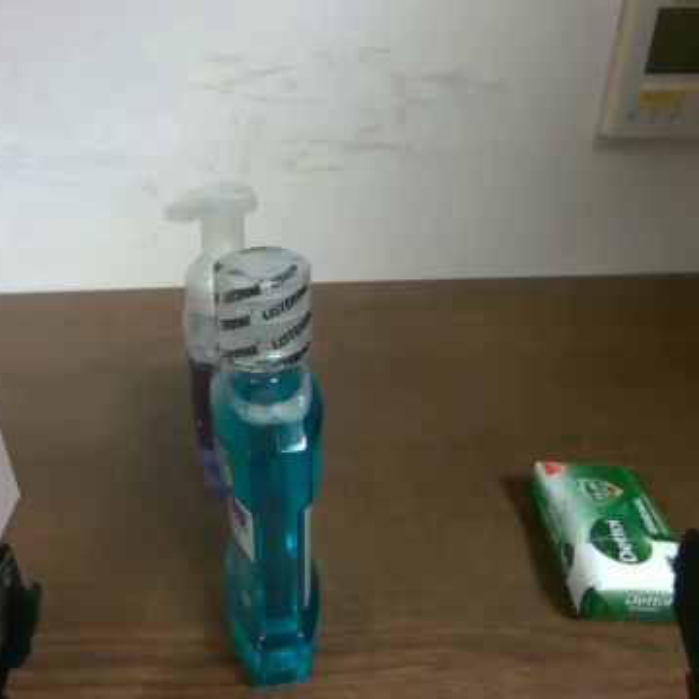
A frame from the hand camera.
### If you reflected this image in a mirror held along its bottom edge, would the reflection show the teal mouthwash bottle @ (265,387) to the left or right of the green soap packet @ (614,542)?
Left

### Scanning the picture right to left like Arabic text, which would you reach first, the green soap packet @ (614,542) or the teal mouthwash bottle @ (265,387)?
The green soap packet

